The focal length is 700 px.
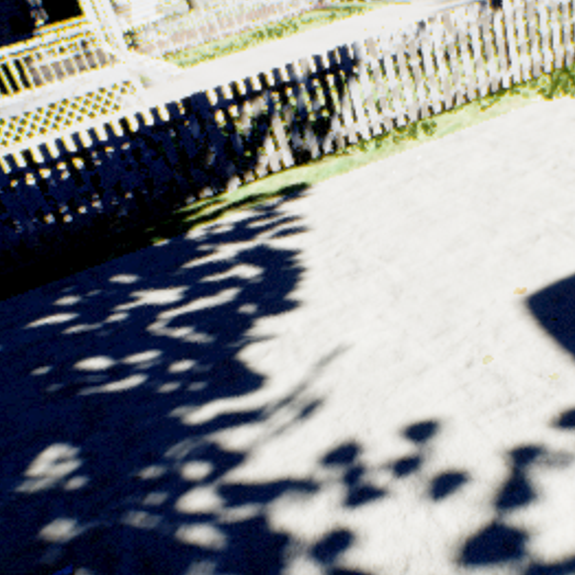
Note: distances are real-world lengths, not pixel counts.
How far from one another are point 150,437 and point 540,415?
2.62 meters

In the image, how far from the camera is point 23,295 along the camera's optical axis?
8.36 meters

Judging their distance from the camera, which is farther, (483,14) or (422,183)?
(483,14)

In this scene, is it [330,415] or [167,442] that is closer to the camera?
[330,415]

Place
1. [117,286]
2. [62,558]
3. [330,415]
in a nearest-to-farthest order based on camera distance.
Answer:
[62,558]
[330,415]
[117,286]

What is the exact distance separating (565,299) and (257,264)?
3241mm

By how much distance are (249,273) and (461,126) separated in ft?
13.7

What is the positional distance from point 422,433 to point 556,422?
2.53 feet

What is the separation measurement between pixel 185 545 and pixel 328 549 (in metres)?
0.84

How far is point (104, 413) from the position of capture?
5392 mm

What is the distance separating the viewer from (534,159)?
7524 mm

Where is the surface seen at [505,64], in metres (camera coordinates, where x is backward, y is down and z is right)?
(-10.17, -3.22, 3.22)

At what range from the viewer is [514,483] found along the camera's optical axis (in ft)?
11.2

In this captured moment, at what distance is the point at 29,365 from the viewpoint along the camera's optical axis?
6581mm

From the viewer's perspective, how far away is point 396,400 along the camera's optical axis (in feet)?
14.4

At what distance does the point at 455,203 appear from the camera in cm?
706

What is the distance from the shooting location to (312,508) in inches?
148

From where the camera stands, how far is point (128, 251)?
28.5 ft

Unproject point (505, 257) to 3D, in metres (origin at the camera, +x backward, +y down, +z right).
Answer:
(-5.67, -0.24, 1.83)

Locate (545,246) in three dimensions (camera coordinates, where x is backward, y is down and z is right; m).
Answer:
(-5.64, -0.33, 2.16)

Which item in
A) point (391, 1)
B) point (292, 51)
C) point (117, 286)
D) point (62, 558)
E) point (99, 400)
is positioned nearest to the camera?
point (62, 558)

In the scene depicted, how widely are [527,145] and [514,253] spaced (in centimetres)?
278

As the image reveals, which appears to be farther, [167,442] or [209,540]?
[167,442]
